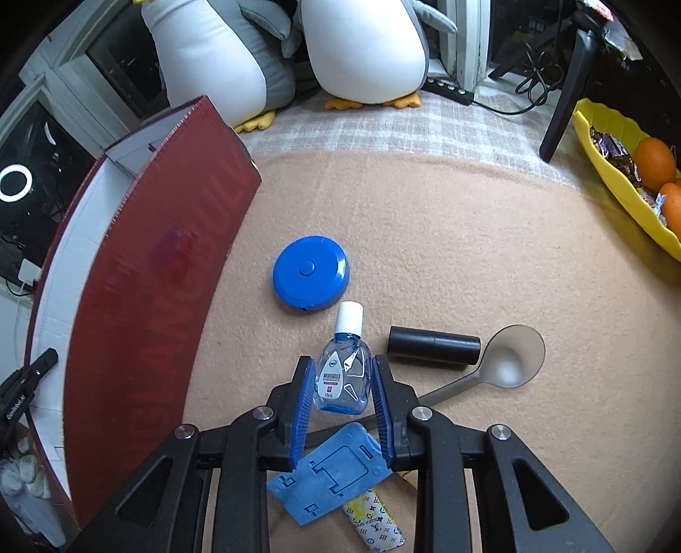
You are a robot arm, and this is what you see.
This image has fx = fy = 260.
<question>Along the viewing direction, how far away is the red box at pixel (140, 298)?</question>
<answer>Approximately 12.0cm</answer>
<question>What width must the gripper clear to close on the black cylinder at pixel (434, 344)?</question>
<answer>Approximately 1.6cm</answer>
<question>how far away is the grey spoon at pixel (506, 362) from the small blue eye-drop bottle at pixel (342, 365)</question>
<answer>Approximately 9.4cm</answer>
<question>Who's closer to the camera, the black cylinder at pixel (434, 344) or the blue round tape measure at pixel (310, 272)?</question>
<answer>The black cylinder</answer>
